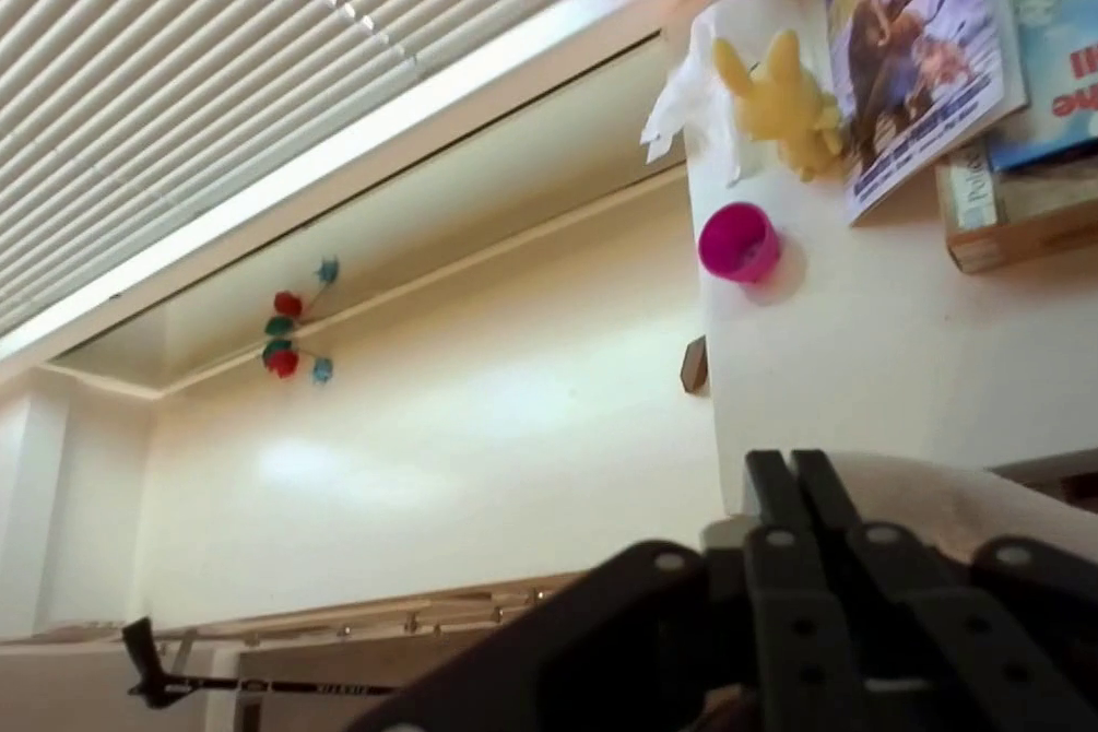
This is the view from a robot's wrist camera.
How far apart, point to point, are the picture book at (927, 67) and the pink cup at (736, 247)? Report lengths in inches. 7.0 inches.
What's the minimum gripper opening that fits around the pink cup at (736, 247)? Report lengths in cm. 5.6 centimeters.
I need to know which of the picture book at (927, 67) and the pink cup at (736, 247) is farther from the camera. The pink cup.
